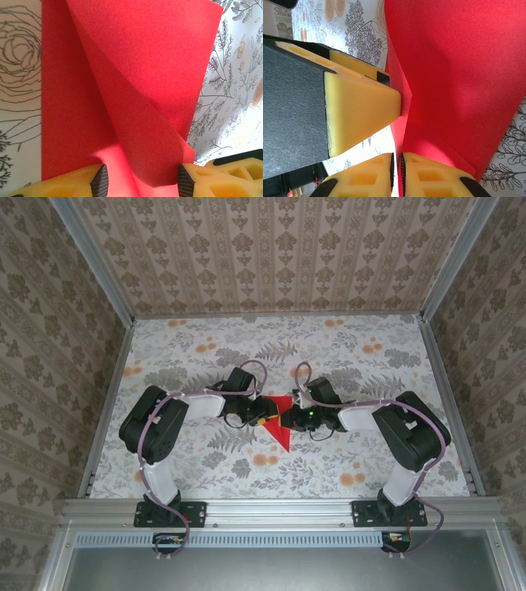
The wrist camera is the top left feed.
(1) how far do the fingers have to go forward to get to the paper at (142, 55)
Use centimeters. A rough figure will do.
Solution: Around 2 centimeters
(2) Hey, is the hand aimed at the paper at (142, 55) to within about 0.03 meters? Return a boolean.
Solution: False
